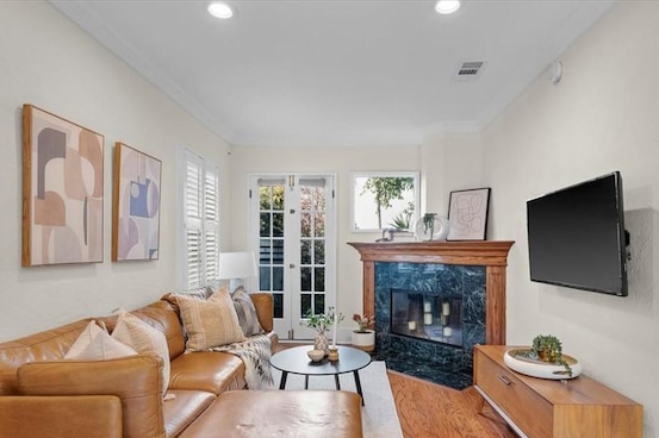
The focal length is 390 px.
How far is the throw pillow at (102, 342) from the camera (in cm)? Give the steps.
Opposite edges: (65, 354), (137, 354)
Physical size ≈ 32.6 cm
Size in the image = 137 - 65 = 72 px
Depth = focal length · physical size / size in the image = 390 · 32.6 / 72 = 176.6 cm
